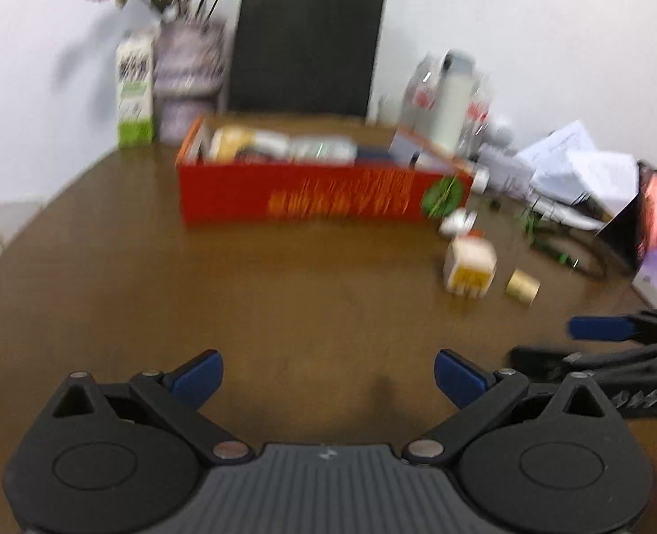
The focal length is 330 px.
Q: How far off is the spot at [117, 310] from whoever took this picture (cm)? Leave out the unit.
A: 21.0
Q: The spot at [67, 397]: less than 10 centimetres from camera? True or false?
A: True.
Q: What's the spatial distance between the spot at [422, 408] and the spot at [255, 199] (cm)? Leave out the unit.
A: 23.2
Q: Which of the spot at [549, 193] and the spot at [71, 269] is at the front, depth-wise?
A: spot at [71, 269]
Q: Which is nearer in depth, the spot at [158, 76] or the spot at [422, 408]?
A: spot at [422, 408]
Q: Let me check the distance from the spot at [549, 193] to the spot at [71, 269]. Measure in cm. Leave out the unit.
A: 85.7
